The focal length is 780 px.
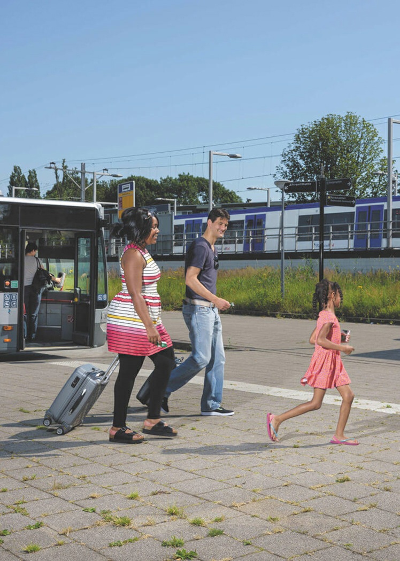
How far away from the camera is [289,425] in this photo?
6934 millimetres

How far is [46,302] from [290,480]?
966cm

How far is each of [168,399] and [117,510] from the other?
3.61 m

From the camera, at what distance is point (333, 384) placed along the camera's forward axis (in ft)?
19.7

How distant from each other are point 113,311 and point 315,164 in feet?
160

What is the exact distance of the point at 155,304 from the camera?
6090 mm

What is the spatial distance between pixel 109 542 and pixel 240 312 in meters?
21.5

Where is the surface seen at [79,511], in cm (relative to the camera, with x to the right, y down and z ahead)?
(-67, 128, 432)

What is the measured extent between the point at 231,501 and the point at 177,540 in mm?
786

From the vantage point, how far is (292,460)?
557 centimetres

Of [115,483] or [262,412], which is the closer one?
[115,483]

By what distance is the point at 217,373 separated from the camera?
7223 millimetres

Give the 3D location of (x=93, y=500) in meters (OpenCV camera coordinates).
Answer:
(-0.62, 1.28, 4.54)

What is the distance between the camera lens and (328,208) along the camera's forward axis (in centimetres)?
4125

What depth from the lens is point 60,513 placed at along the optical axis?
429cm

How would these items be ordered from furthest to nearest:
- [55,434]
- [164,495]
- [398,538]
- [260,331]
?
1. [260,331]
2. [55,434]
3. [164,495]
4. [398,538]

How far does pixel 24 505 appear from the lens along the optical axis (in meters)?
4.44

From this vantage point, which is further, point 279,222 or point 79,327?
point 279,222

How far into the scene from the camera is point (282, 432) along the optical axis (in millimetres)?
6609

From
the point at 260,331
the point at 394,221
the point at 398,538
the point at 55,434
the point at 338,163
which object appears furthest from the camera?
the point at 338,163

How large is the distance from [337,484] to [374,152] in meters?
49.6

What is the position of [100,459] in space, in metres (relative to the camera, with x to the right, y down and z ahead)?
(-0.71, 1.28, 5.60)

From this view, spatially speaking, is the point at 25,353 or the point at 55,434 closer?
the point at 55,434
